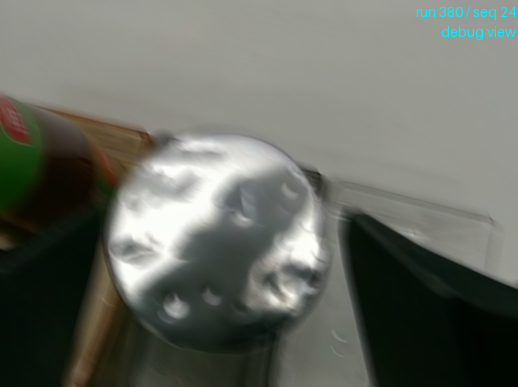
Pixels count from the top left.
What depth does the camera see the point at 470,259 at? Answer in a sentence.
The camera is 270 millimeters from the point at 470,259.

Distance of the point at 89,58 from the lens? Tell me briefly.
Depth: 275 millimeters.

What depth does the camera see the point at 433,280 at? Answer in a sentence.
It's 90 millimeters away.

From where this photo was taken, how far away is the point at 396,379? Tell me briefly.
106 millimeters.

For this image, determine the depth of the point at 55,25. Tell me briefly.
277 millimeters, roughly.

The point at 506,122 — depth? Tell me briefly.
Estimated at 284 millimeters.

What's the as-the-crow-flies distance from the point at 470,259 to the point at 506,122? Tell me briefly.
Around 89 millimeters.

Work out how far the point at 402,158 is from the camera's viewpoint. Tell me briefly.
Around 277 millimeters.

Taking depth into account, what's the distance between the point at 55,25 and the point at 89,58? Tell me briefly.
Somewhere around 32 millimeters.

